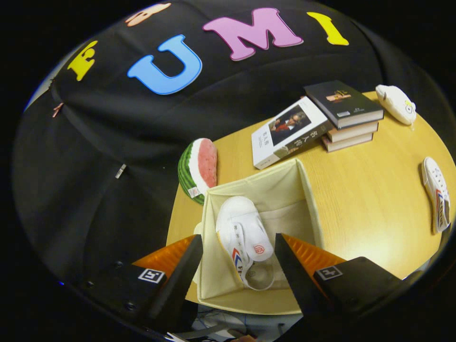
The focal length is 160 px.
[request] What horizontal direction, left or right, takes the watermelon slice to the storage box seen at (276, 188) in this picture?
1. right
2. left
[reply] 1
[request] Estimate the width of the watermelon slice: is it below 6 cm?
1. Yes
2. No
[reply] 2
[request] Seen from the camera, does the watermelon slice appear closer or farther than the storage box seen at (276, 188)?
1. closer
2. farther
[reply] 2
